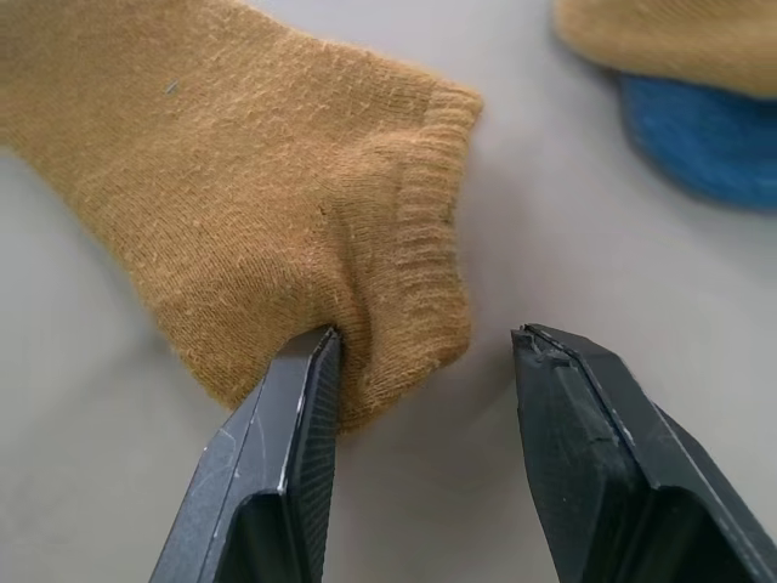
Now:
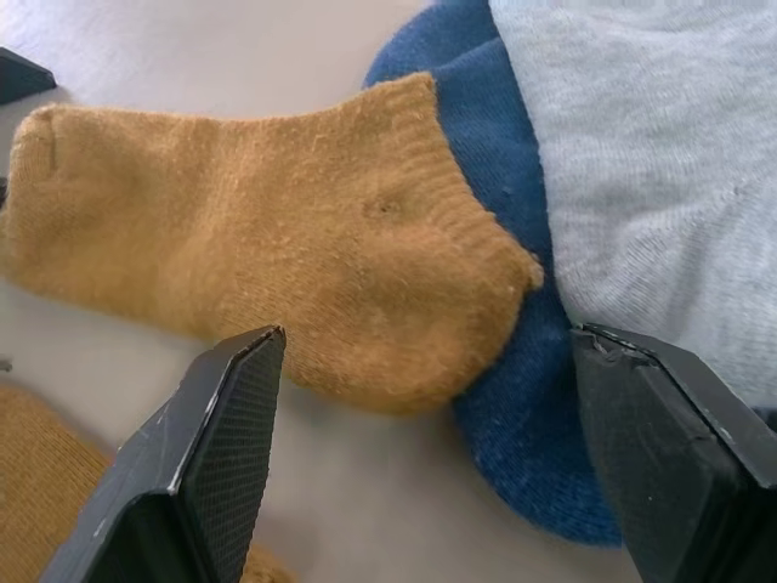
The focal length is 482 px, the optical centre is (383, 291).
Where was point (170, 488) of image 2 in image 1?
on the gripper
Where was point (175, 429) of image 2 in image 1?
on the gripper
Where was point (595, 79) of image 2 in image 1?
out of view
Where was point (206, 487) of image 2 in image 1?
on the gripper
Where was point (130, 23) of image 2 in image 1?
out of view
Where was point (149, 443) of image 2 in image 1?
on the gripper
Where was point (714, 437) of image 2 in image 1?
on the gripper
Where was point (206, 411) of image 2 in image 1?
on the gripper
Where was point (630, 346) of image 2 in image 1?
on the gripper
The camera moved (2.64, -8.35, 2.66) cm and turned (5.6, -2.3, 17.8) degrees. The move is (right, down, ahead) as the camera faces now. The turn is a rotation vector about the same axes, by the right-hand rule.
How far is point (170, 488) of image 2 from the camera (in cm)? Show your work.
In image 1: it moves with the camera, so can't triangulate
Depth by eye ≈ 5.5 cm
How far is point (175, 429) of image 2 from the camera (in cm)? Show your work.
In image 1: it moves with the camera, so can't triangulate
Depth by eye ≈ 6.3 cm
